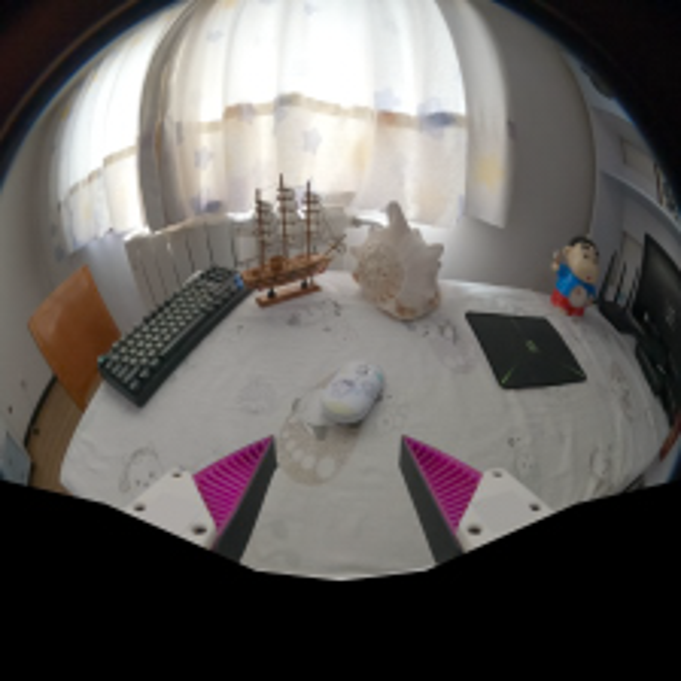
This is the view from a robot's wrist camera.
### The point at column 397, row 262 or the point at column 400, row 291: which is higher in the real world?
The point at column 397, row 262.

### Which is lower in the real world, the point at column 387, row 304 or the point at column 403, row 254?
The point at column 387, row 304.

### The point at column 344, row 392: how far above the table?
2.6 centimeters.

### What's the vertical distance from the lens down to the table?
26.8 centimeters.

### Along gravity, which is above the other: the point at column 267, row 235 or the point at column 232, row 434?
The point at column 267, row 235.

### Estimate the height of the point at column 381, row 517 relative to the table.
0.0 centimeters.

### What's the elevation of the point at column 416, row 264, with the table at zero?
9.6 centimeters.

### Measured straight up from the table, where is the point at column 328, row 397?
2.3 centimeters.

